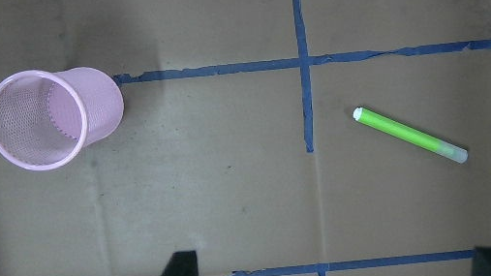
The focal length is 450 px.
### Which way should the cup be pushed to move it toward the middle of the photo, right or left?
right

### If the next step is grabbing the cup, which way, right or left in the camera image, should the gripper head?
left

